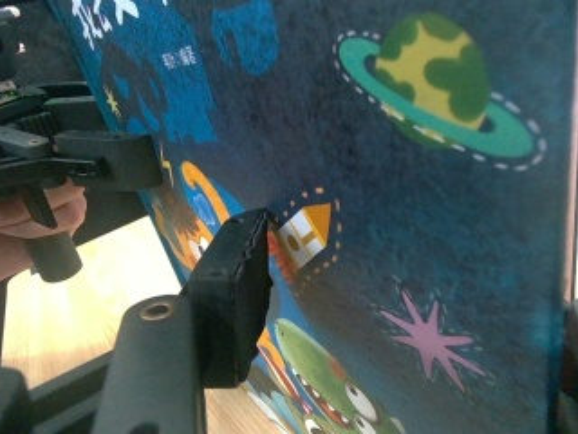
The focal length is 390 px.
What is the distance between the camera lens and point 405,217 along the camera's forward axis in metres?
0.064

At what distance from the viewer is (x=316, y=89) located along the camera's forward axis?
6.8 centimetres

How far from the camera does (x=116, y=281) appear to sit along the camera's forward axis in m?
0.460

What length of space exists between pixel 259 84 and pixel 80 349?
1.175ft

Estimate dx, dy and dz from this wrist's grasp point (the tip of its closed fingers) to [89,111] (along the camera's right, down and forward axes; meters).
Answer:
(-0.126, -0.066, 0.110)

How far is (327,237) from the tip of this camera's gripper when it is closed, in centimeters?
2.9

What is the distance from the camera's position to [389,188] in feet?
0.209

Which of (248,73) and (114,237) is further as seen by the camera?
(114,237)

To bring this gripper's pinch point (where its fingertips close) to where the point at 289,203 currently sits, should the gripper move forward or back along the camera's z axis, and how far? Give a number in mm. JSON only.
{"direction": "back", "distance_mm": 21}

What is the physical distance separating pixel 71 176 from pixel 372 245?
5.73 inches

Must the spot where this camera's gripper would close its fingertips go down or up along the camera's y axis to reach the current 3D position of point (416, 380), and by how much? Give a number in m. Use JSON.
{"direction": "down", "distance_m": 0.027}

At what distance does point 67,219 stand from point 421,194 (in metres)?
0.240

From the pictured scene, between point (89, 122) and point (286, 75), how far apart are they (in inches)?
7.33

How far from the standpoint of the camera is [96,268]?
1.676ft

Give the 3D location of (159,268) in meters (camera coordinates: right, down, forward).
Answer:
(-0.146, 0.059, 0.461)

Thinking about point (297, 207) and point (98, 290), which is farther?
point (98, 290)

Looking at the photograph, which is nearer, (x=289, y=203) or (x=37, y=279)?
(x=289, y=203)

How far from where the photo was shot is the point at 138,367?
0.057 m

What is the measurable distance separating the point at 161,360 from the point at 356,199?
41 millimetres

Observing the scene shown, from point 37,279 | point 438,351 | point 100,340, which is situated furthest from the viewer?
point 37,279

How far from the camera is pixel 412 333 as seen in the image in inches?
3.02

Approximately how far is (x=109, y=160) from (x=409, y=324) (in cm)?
13.9

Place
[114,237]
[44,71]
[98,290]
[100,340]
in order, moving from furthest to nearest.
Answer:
[44,71]
[114,237]
[98,290]
[100,340]

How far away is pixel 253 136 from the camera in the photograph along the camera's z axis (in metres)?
0.091

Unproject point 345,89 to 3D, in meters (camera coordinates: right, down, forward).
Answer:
(0.009, -0.020, 0.062)

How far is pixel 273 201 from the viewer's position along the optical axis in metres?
0.096

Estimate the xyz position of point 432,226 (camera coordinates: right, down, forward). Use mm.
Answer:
(23, 2, 60)
